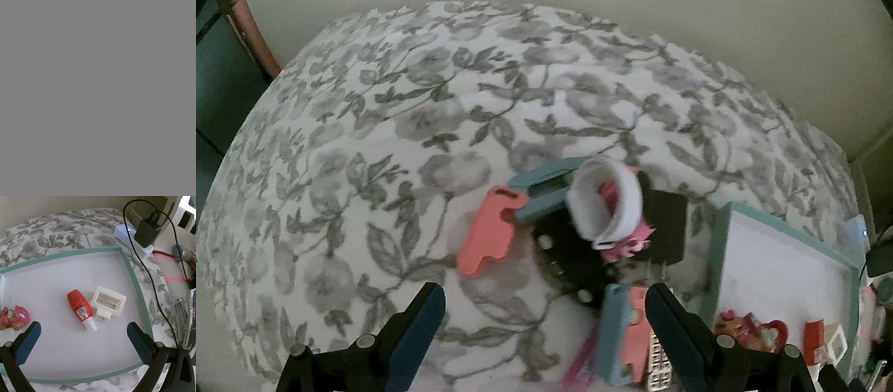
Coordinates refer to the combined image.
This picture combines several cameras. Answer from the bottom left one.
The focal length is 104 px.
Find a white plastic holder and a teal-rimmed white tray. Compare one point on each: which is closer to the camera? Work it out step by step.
White plastic holder: at (107, 303), depth ≈ 16.0 cm
Teal-rimmed white tray: at (64, 253), depth ≈ 19.5 cm
Depths: 16.0 < 19.5
Closer to the camera: white plastic holder
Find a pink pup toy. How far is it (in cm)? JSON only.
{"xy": [13, 317], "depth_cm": 13.9}
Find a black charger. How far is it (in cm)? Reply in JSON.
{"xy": [146, 232], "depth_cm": 16.6}
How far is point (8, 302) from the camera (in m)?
0.184
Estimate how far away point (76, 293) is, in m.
0.169
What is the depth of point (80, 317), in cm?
15.6
